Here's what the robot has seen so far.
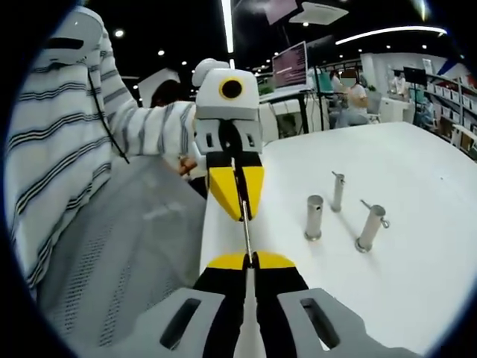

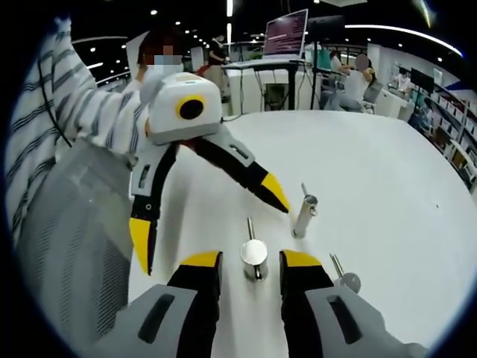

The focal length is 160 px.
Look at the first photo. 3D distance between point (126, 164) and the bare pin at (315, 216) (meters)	0.310
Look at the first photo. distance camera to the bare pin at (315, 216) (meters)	0.168
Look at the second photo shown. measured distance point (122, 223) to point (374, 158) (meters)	0.503
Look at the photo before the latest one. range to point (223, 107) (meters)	0.165
